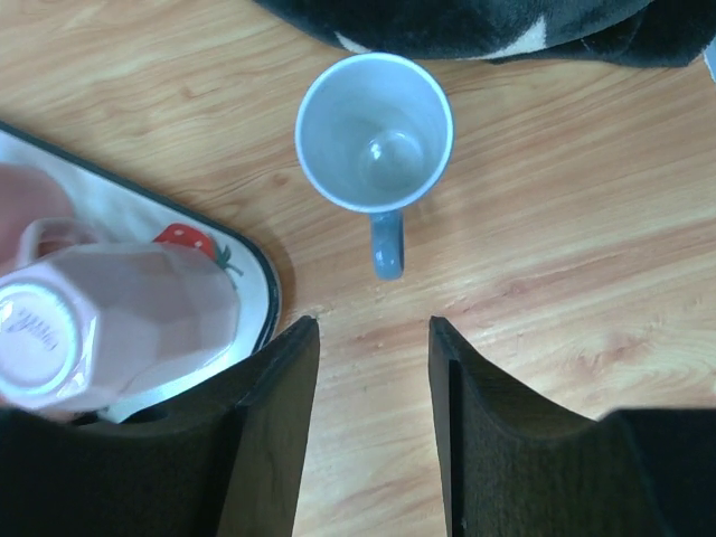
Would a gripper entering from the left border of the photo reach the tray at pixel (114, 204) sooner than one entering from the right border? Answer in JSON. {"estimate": "yes"}
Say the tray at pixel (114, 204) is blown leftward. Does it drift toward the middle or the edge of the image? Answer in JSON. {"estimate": "the edge"}
